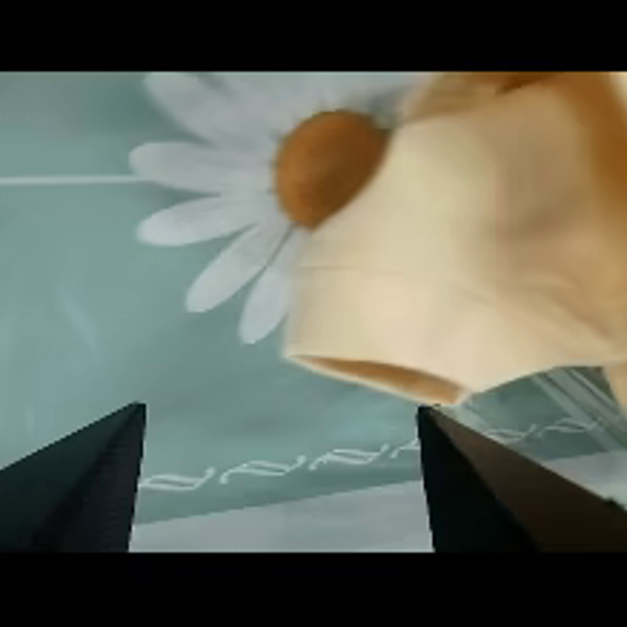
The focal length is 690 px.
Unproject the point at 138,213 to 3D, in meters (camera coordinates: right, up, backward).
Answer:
(-0.051, 0.030, -0.201)

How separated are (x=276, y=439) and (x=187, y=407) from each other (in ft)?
0.13

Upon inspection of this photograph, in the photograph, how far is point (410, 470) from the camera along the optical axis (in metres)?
0.29

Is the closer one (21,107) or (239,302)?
(21,107)

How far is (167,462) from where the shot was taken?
0.25 meters

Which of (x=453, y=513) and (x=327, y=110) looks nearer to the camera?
(x=453, y=513)

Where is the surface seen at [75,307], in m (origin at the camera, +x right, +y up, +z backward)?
(-0.072, 0.002, -0.207)

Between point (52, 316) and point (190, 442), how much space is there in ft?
0.23

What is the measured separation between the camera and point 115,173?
0.636 ft

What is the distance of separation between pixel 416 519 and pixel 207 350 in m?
0.14

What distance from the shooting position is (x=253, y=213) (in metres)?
0.21

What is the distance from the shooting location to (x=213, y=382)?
0.24m

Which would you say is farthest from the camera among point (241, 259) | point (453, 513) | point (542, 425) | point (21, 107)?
point (542, 425)

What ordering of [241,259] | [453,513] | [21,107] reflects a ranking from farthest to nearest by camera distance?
[241,259] > [21,107] > [453,513]

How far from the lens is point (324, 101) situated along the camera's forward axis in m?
0.21

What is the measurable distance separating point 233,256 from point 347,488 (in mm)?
120

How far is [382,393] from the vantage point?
267 mm

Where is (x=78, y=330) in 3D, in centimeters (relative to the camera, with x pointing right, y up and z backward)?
(-7.3, -0.5, -21.0)

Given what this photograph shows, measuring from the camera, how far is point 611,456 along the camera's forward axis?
0.34 metres

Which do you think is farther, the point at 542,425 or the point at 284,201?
the point at 542,425

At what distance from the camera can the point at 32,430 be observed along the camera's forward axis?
22.0cm

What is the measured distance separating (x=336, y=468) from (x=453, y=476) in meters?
0.18

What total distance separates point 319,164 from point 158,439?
4.31 inches
